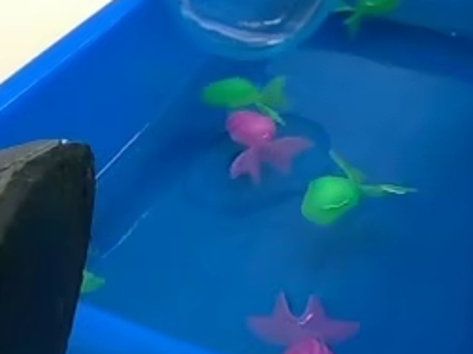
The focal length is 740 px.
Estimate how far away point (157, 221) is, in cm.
26.6
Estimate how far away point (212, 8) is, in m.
0.287
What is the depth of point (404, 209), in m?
0.271
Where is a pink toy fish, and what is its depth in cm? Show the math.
Location: (249, 128)
Edge pixels: (244, 145), (311, 145)
Size in the image = 311 - 244 = 67 px
Real size ≈ 2.7 cm
Distance from the camera = focal length · real size / size in the image = 740 · 2.7 / 67 = 29.8 cm
